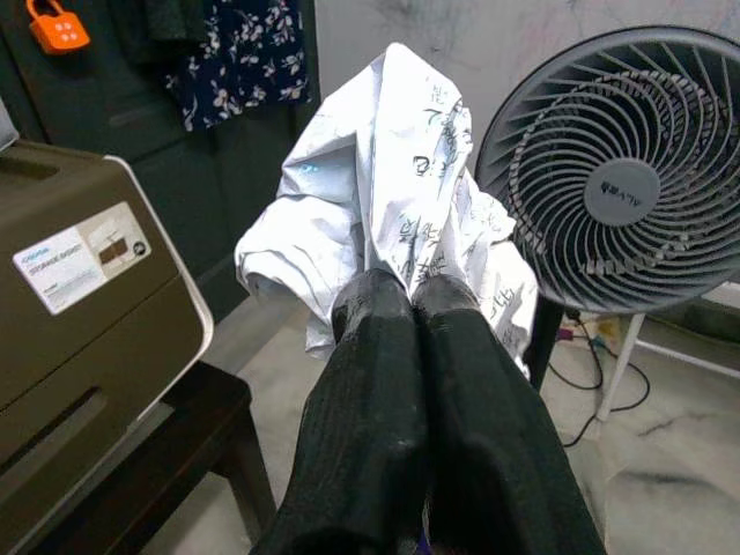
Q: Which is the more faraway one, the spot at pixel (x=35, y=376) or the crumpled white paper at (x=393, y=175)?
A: spot at pixel (x=35, y=376)
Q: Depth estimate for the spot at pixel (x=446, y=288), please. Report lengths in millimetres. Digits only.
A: 90
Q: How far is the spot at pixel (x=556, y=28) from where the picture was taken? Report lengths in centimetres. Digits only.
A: 102.8
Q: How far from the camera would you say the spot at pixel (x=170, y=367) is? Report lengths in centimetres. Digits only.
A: 42.6
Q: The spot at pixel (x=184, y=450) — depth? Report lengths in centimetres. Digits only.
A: 47.8
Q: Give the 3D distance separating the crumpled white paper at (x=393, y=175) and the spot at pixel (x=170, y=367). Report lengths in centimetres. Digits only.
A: 38.5
